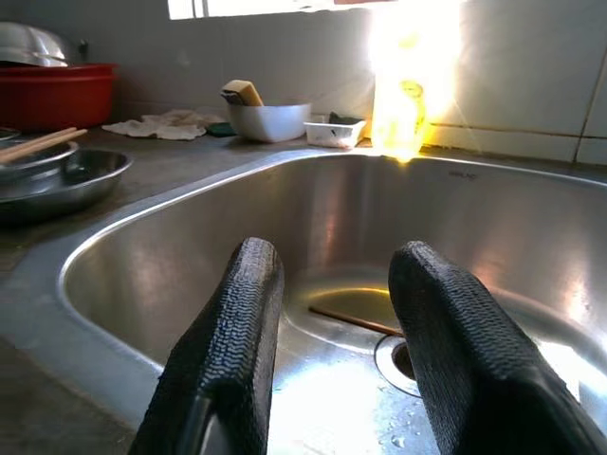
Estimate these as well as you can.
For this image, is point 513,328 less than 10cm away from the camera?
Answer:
yes
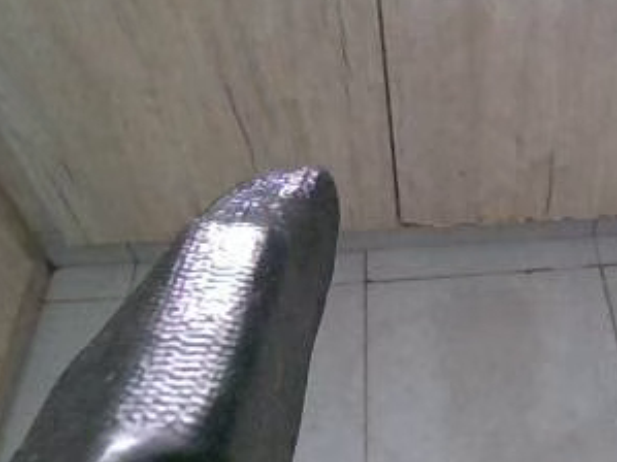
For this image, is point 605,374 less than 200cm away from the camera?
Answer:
yes
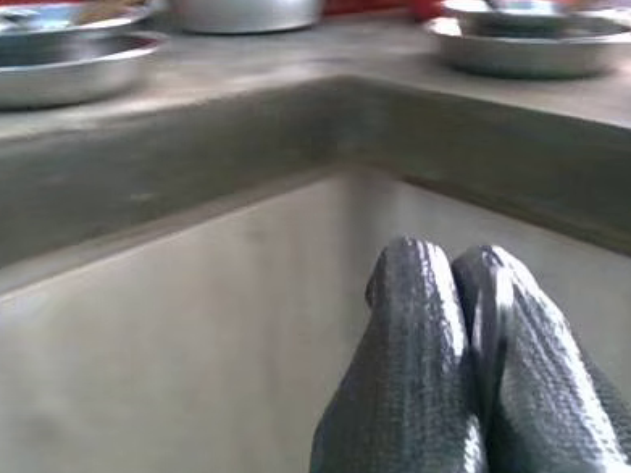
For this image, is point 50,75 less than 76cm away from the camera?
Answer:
yes
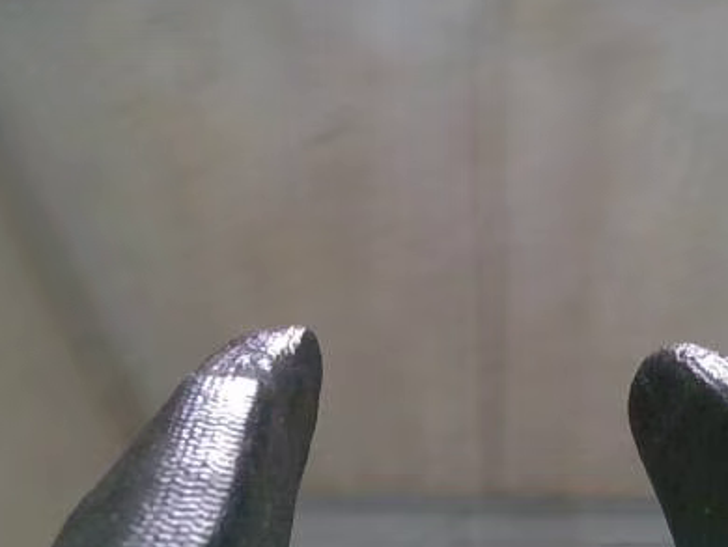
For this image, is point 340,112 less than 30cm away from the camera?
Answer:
no
